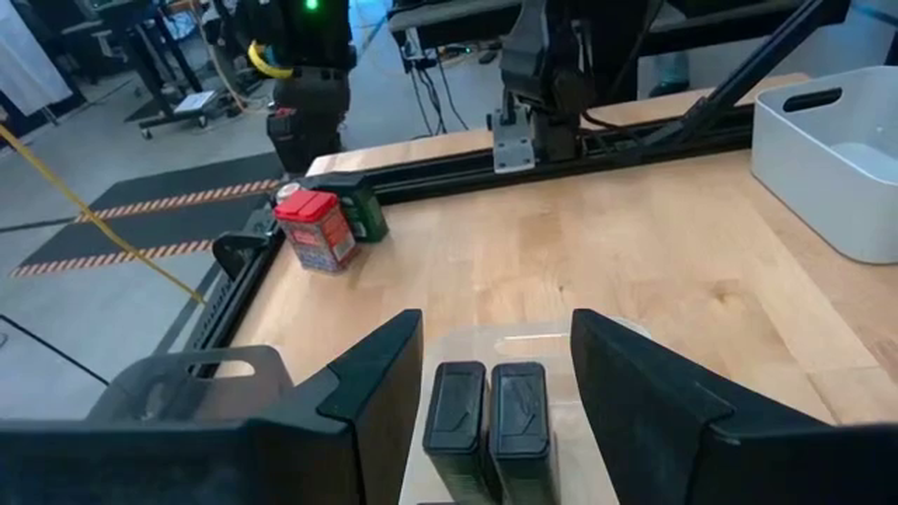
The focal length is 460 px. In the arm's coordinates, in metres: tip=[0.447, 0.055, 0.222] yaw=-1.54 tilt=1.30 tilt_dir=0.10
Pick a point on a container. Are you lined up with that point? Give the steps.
Container: at (824, 149)
Where the gripper would land, going straight down: below the picture
Error right in the picture ≈ 0.271 m
Error up in the picture ≈ 0.275 m
Picture right, in the arm's axes = (cos(yaw), sin(yaw)) = (cos(-1.54), sin(-1.54)) = (0.031, -1.000)
Picture up, in the arm's axes = (-sin(yaw), cos(yaw)) = (1.000, 0.031)
Move = error right * picture right + error up * picture up = 0.271 * (0.031, -1.000) + 0.275 * (1.000, 0.031) = (0.283, -0.262) m
Target = tip + move = (0.447, 0.055) + (0.283, -0.262) = (0.730, -0.207) m
Distance to move = sqrt(0.283^2 + (-0.262)^2) = 0.386 m
Lined up (within 0.02 m)? 0.386 >= 0.02, so no
